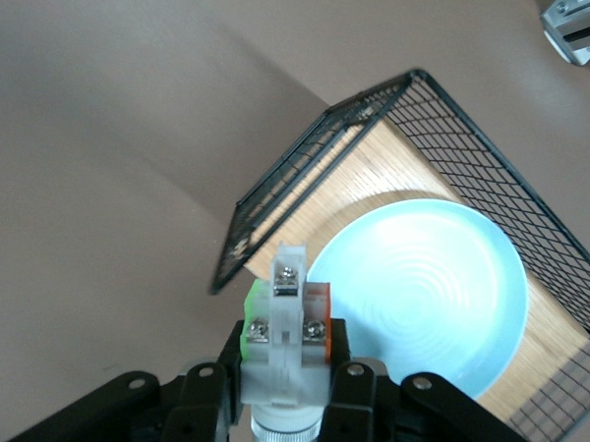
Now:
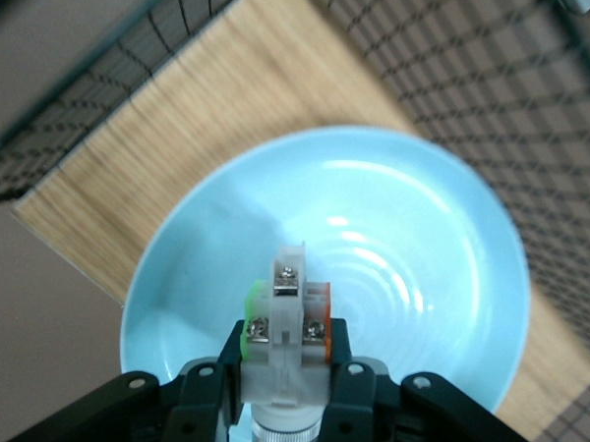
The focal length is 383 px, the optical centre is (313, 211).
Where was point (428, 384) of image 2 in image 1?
on the gripper
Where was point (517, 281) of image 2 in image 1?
[519, 278]
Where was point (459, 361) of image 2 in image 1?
[485, 329]
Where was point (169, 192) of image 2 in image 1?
[313, 236]
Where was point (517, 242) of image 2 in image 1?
[516, 255]
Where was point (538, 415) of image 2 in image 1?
[544, 369]
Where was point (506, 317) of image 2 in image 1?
[514, 301]
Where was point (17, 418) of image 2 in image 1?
hidden
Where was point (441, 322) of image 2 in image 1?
[472, 305]
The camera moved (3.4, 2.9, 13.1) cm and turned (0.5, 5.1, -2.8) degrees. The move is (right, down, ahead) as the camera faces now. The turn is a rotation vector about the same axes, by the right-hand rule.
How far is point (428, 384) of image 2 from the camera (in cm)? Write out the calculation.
Match in image 1: it moves with the camera, so can't triangulate
Depth ≈ 10.9 cm
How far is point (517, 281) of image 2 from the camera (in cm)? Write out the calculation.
Match in image 1: (519, 278)
Lens distortion: small
Without the rotation = (519, 278) rotated by (-0.5, -5.1, 2.8) degrees = (474, 287)
Disparity in x = 474 - 517 = -43 px
Pixels from centre = 474 - 313 = 161 px
Depth = (focal length * move right - pixels from centre * move ahead) / disparity = (383 * 3.4 - 161 * 13.1) / (-43) = (1302.2 - 2109.1) / (-43) = -806.9 / (-43) = 18.8 cm
